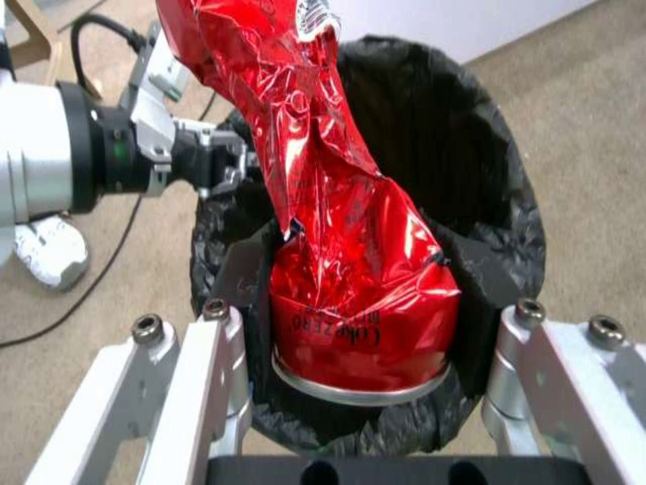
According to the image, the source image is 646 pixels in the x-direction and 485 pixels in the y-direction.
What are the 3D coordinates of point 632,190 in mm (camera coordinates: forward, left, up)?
(646, -608, 72)

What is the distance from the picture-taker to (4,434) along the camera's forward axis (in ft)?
1.967

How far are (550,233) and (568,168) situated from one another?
14.2 centimetres

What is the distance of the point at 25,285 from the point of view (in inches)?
28.15

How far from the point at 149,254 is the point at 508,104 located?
0.887m

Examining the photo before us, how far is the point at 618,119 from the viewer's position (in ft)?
2.380

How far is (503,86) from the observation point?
0.820 m

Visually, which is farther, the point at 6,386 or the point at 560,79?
the point at 560,79

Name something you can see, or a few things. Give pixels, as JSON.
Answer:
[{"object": "bin", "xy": [444, 128]}, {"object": "can", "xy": [350, 269]}]

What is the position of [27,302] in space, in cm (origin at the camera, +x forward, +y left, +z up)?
(69.8, 63.8, -10.1)

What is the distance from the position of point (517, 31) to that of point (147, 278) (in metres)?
1.012

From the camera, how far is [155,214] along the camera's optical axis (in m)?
0.789

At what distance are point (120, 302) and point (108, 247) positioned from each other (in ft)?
0.368

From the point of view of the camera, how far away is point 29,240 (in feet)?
2.186

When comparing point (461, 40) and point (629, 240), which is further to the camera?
point (461, 40)

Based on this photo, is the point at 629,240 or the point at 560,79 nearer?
the point at 629,240

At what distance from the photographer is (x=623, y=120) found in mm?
723

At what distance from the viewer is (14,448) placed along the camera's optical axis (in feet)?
1.925
